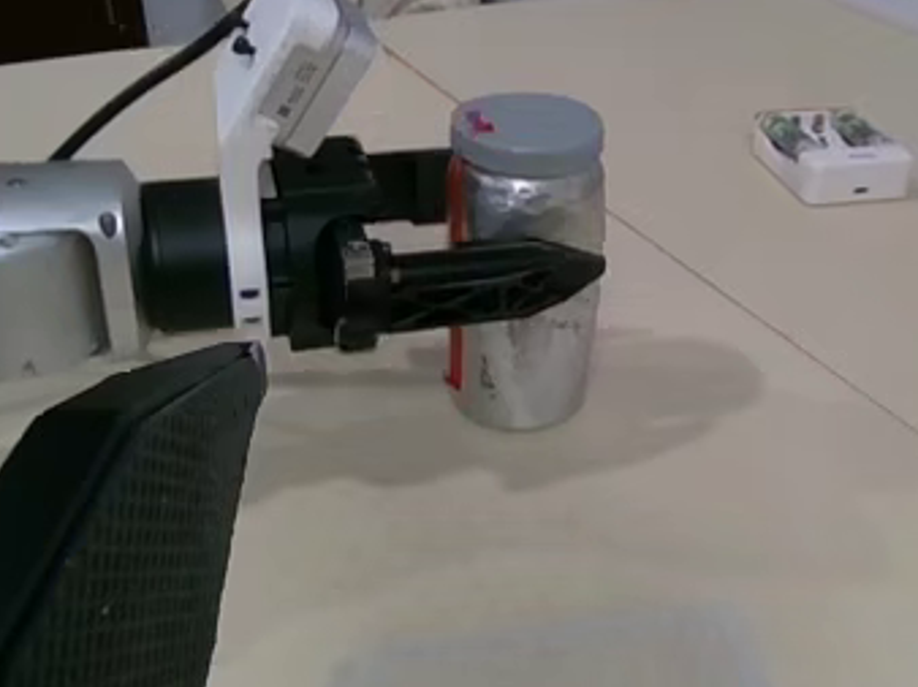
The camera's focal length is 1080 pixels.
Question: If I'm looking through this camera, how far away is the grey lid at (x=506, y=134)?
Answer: 33.6 cm, roughly.

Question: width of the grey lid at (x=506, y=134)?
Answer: About 4.7 cm across.

